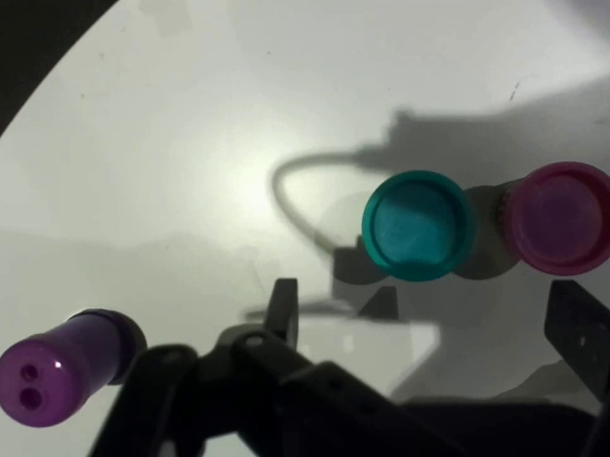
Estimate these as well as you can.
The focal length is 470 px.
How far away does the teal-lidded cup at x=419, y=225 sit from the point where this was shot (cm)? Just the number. 21.2
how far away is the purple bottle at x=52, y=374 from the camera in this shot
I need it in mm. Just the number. 235
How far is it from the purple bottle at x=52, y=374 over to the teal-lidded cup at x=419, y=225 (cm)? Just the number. 19.1
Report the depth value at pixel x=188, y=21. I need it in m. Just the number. 0.264
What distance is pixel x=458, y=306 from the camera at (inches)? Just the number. 10.5
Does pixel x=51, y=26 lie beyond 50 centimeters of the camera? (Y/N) N
